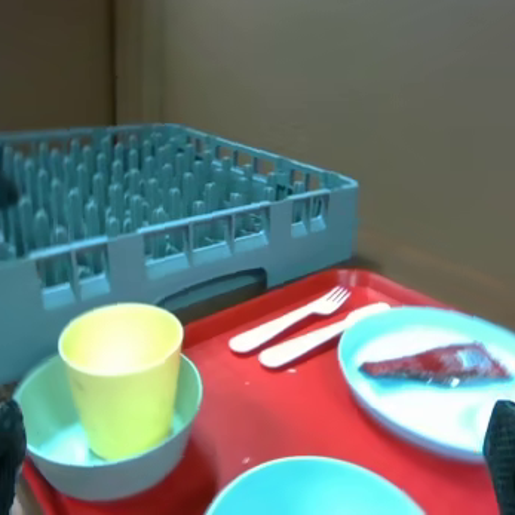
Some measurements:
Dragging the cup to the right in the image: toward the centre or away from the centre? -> toward the centre
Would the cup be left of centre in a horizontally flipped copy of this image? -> no
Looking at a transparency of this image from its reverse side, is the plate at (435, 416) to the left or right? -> left
